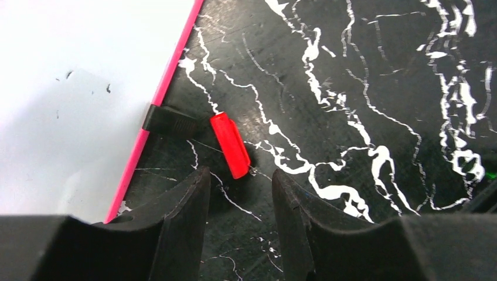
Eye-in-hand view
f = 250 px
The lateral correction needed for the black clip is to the left.
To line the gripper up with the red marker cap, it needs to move 0.6 cm left.
